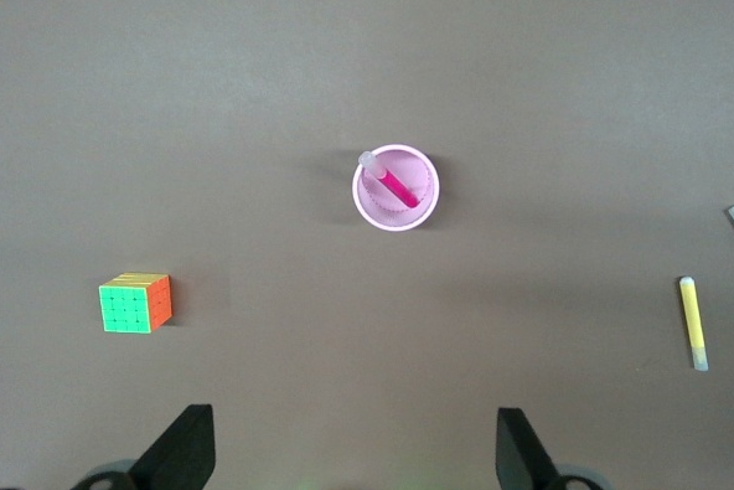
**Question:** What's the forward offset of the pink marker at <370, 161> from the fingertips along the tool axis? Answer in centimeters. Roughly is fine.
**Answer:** Still 33 centimeters.

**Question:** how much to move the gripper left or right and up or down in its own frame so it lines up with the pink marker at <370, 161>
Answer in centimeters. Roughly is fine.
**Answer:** Go 1 centimeter left and 13 centimeters up.

